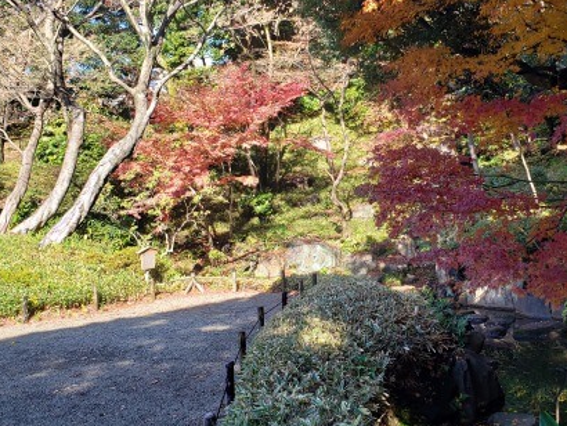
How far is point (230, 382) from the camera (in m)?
4.496
